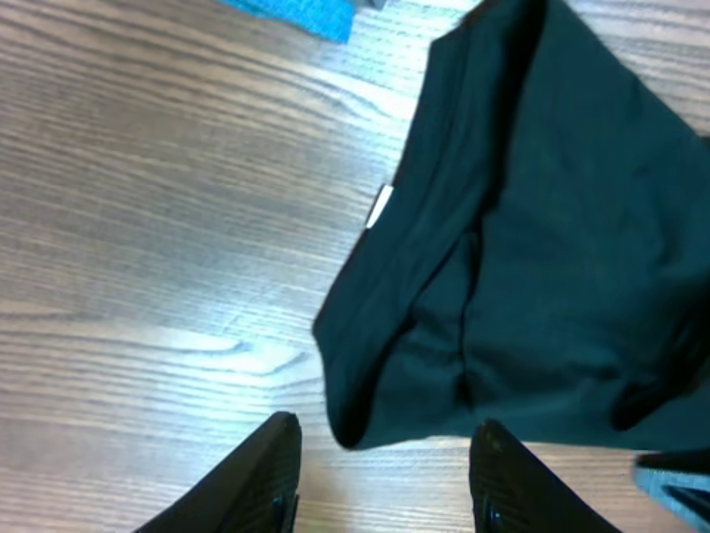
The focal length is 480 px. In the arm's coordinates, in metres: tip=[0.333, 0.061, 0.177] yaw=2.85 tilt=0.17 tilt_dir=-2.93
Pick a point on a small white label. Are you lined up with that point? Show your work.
Small white label: pixel (385, 191)
Going straight down, the gripper lands at: (338, 207)
Gap right in the picture: about 0.026 m
Gap up in the picture: about 0.008 m
Picture right, in the arm's axes = (cos(yaw), sin(yaw)) = (cos(2.85), sin(2.85)) = (-0.958, 0.287)
Picture up, in the arm's axes = (-sin(yaw), cos(yaw)) = (-0.287, -0.958)
Move = gap right * picture right + gap up * picture up = 0.026 * (-0.958, 0.287) + 0.008 * (-0.287, -0.958) = (-0.027, 0.000) m
Target = tip + move = (0.333, 0.061) + (-0.027, 0.000) = (0.306, 0.061) m
Length of the move = sqrt((-0.027)^2 + 0.000^2) = 0.027 m
Lined up (within 0.02 m)? 0.027 >= 0.02, so no
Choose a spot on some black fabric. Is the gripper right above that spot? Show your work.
Black fabric: pixel (589, 267)
Going straight down, the gripper lands at: (338, 207)
Gap right in the picture: about 0.157 m
Gap up in the picture: about -0.044 m
Picture right, in the arm's axes = (cos(yaw), sin(yaw)) = (cos(2.85), sin(2.85)) = (-0.958, 0.287)
Picture up, in the arm's axes = (-sin(yaw), cos(yaw)) = (-0.287, -0.958)
Move = gap right * picture right + gap up * picture up = 0.157 * (-0.958, 0.287) + (-0.044) * (-0.287, -0.958) = (-0.138, 0.087) m
Target = tip + move = (0.333, 0.061) + (-0.138, 0.087) = (0.195, 0.148) m
Length of the move = sqrt((-0.138)^2 + 0.087^2) = 0.163 m
Lined up (within 0.02 m)? 0.163 >= 0.02, so no
